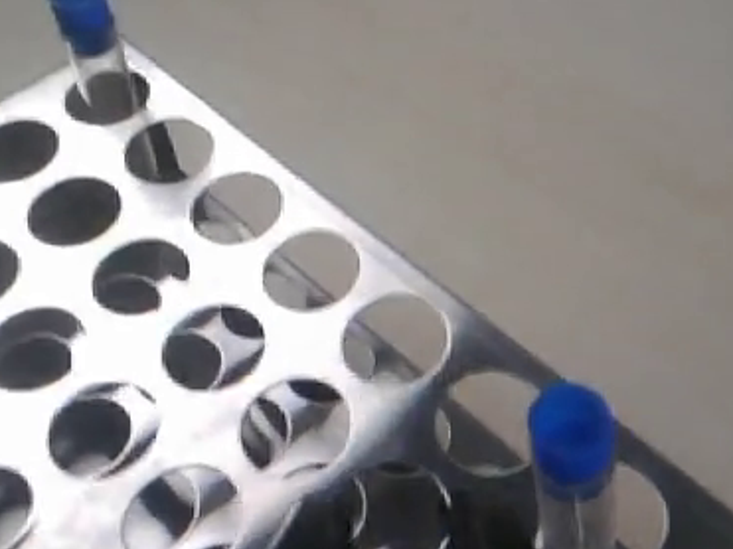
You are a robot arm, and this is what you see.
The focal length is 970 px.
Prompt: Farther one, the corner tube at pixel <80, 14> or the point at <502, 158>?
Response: That would be the point at <502, 158>.

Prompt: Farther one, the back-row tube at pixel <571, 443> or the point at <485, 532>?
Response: That would be the back-row tube at pixel <571, 443>.

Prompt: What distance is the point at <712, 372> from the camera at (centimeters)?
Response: 28.7 cm from the camera.

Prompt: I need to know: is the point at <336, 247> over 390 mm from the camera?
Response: No.

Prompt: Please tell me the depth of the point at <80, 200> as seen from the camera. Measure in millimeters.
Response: Its depth is about 235 mm.

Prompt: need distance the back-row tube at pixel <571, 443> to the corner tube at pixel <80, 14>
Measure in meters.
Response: Approximately 0.143 m.

